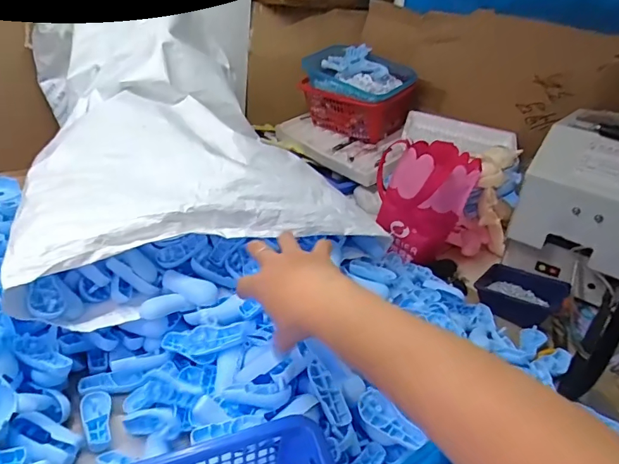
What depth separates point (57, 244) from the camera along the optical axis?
470 millimetres

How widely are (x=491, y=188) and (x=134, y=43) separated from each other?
681 mm

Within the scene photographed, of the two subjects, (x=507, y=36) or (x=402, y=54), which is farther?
(x=402, y=54)

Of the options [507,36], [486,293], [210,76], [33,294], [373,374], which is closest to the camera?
[373,374]

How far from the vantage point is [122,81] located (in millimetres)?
703

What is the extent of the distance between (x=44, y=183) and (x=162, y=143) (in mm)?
146

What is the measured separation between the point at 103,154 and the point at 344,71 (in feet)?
2.357

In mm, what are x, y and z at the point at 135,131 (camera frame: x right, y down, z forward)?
(-229, -133, 600)

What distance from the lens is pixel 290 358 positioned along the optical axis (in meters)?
0.460

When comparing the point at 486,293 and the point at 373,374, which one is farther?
the point at 486,293

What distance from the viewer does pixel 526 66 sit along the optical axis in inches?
42.37

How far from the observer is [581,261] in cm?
75.0

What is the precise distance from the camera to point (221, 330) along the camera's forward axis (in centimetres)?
50.5

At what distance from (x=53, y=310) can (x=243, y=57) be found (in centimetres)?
99.5

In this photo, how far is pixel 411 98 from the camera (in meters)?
1.089

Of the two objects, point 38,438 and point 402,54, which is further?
point 402,54

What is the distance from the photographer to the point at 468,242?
2.995ft

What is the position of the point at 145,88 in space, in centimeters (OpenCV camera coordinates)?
(-25.6, -22.4, 71.3)

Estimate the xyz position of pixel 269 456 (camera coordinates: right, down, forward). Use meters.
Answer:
(-0.035, 0.196, 0.398)

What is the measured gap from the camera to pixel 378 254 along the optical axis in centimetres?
68.2

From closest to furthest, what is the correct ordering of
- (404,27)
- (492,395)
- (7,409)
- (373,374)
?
(492,395) < (373,374) < (7,409) < (404,27)

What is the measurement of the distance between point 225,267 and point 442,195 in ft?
1.255

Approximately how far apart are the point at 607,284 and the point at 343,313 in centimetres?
60.4
